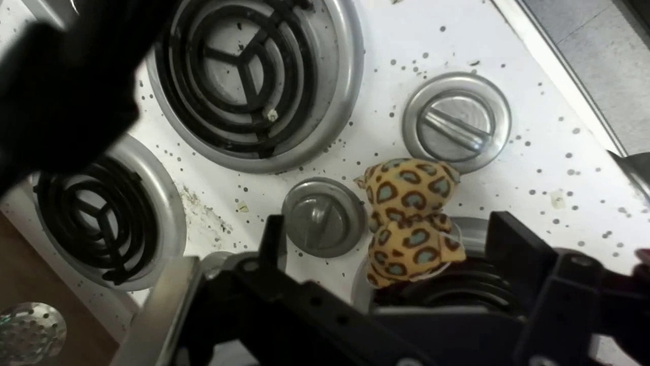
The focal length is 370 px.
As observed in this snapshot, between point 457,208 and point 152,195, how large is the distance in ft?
0.67

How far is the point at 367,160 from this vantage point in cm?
22.0

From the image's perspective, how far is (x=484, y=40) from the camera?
184 millimetres

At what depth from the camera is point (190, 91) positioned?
9.18 inches

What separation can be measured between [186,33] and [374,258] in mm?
172

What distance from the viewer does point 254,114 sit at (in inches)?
8.91

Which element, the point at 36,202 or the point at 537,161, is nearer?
the point at 537,161

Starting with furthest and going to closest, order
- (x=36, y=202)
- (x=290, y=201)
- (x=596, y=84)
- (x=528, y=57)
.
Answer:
(x=596, y=84) → (x=36, y=202) → (x=290, y=201) → (x=528, y=57)

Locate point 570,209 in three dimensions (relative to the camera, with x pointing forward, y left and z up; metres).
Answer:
(0.195, -0.129, -0.013)

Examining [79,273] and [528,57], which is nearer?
[528,57]

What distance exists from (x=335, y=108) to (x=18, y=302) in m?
0.30

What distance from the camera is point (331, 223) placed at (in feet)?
0.76

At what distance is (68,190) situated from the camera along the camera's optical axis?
0.28 m

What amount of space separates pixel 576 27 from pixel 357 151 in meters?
0.69

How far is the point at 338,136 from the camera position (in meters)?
0.22

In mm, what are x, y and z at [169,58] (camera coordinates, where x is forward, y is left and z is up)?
(230, 96, 78)

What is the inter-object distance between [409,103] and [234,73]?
0.11 meters

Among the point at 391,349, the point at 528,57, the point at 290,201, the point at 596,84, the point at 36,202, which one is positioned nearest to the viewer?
the point at 391,349

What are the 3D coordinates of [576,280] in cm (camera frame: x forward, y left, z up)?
(9.8, -6.6, -2.5)

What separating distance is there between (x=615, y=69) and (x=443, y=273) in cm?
71.6

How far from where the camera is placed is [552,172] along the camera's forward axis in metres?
0.19

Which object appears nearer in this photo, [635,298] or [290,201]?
[635,298]

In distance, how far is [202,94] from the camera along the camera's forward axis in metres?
0.23
